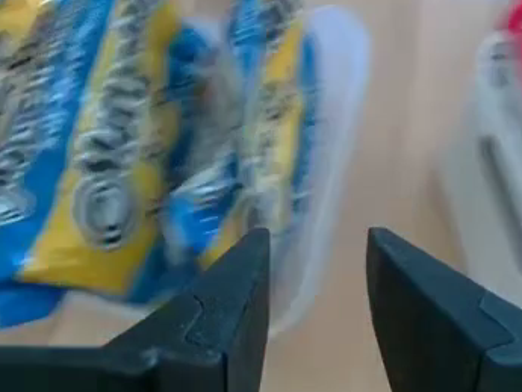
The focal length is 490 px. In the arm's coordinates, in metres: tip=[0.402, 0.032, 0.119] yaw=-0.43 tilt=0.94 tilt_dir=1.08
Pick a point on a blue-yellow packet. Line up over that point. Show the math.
Blue-yellow packet: pixel (76, 188)
Spot straight below the gripper: (275, 360)
Offset right in the picture ≈ -0.063 m
Offset up in the picture ≈ 0.024 m
Picture right, in the arm's axes = (cos(yaw), sin(yaw)) = (cos(-0.43), sin(-0.43)) = (0.909, -0.417)
Picture up, in the arm's axes = (-sin(yaw), cos(yaw)) = (0.417, 0.909)
Move = offset right × picture right + offset up × picture up = -0.063 × (0.909, -0.417) + 0.024 × (0.417, 0.909) = (-0.047, 0.048) m
New position = tip + move = (0.402, 0.032) + (-0.047, 0.048) = (0.355, 0.080) m
Distance to move = √((-0.047)² + 0.048²) = 0.067 m
Already lined up (within 0.02 m)? 0.067 ≥ 0.02, so no
